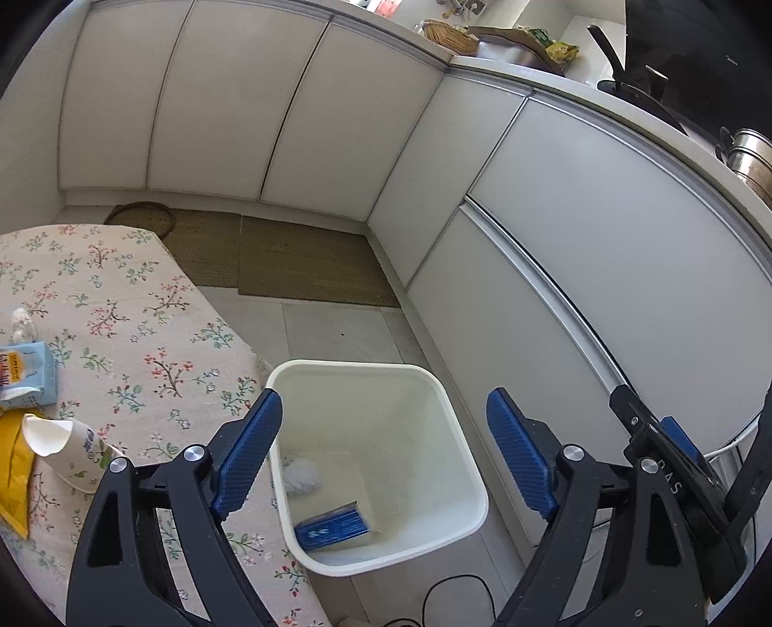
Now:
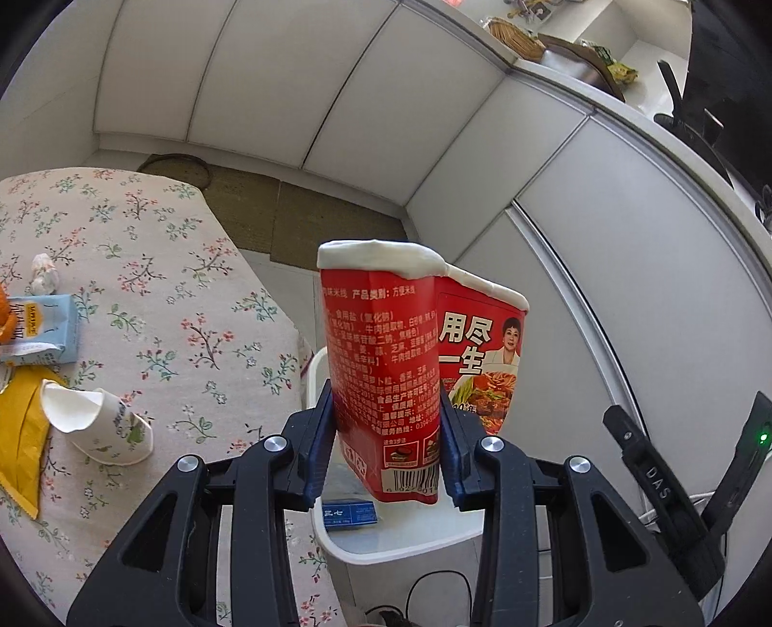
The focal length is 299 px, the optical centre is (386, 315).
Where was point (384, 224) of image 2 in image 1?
[348, 242]
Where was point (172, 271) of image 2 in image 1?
[134, 312]
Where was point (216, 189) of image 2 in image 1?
[179, 231]
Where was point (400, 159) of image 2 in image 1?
[354, 176]
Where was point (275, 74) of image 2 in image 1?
[220, 111]
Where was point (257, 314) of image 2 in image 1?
[214, 342]
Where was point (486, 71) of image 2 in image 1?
[424, 74]
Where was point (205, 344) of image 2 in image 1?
[168, 376]
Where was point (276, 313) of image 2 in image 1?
[232, 339]
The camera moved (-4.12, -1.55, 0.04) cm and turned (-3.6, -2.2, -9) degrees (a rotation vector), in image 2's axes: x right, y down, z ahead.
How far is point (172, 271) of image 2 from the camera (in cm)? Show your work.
Same point in image 1: (134, 312)
Lens distortion: too large to triangulate
Depth ≈ 25.3 cm
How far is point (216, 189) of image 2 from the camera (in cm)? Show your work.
Same point in image 1: (179, 231)
Lens distortion: too large to triangulate
Depth ≈ 71.2 cm
